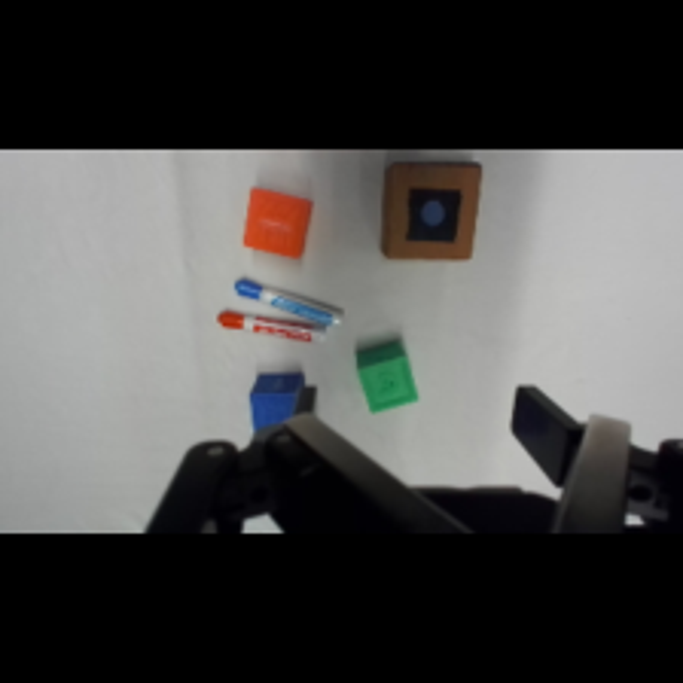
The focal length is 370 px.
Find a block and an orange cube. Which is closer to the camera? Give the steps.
Block: pixel (385, 370), depth ≈ 40.9 cm
Orange cube: pixel (275, 224), depth ≈ 35.4 cm
Compare the depths: 35.4 < 40.9
Answer: orange cube
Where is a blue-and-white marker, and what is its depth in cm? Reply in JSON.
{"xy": [315, 312], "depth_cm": 42.3}
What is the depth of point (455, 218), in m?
0.37
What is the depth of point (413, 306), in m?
0.43
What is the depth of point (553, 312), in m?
0.44
